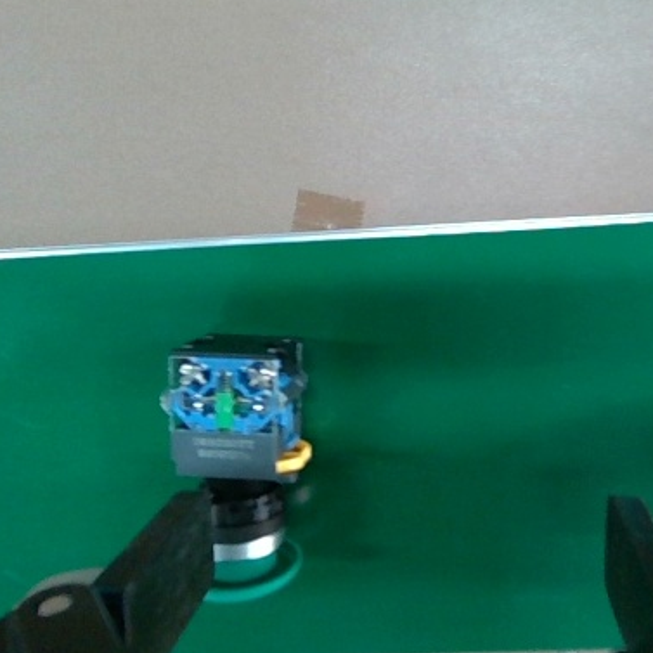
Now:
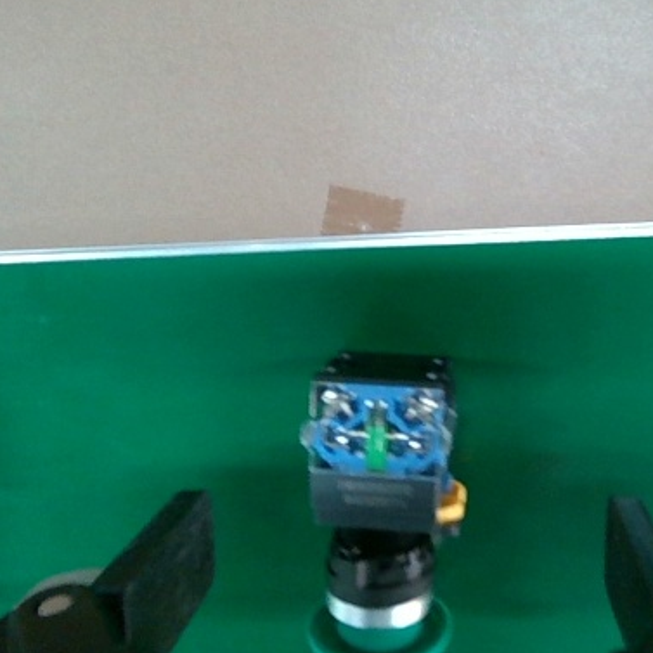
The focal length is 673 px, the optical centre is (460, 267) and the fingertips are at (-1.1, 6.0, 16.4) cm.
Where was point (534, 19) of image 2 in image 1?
[475, 43]
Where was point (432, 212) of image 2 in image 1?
[389, 212]
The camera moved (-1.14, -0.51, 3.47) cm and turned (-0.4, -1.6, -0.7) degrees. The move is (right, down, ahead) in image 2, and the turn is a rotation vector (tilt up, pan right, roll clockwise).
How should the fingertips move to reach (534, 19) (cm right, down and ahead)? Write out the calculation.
Match in image 1: (475, 43)
Lens distortion: small
Corrected for the turn = (475, 43) rotated by (0.4, 1.6, 0.7) degrees = (497, 38)
Parallax in x = 497 - 534 = -37 px
Pixels from centre = 497 - 460 = 37 px
Depth = (focal length · move right - pixels from centre · move ahead) / parallax = (673 · (-1.14) - 37 · 3.47) / (-37) = (-767.22 - 128.39) / (-37) = -895.61 / (-37) = 24.2 cm
Right of the camera = (x - centre x) · depth / focal length = (534 - 460) · 24.2 / 673 = 2.7 cm
Down from the camera = (y - centre y) · depth / focal length = (19 - 267) · 24.2 / 673 = -8.9 cm
Offset = (right, down, depth) - fingertips = (2.7, -8.9, 24.2) - (-1.1, 6.0, 16.4) = (3.8, -14.9, 7.8) cm
Is that point where the fingertips would close? no
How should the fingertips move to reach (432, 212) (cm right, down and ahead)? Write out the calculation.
Match in image 1: (389, 212)
Lens distortion: small
Corrected for the turn = (389, 212) rotated by (0.4, 1.6, 0.7) degrees = (409, 207)
Parallax in x = 409 - 432 = -23 px
Pixels from centre = 409 - 460 = -51 px
Depth = (focal length · move right - pixels from centre · move ahead) / parallax = (673 · (-1.14) - (-51) · 3.47) / (-23) = (-767.22 - (-176.97)) / (-23) = -590.25 / (-23) = 25.7 cm
Right of the camera = (x - centre x) · depth / focal length = (432 - 460) · 25.7 / 673 = -1.1 cm
Down from the camera = (y - centre y) · depth / focal length = (212 - 267) · 25.7 / 673 = -2.1 cm
Offset = (right, down, depth) - fingertips = (-1.1, -2.1, 25.7) - (-1.1, 6.0, 16.4) = (0.0, -8.1, 9.3) cm
Is that point where the fingertips would close? no
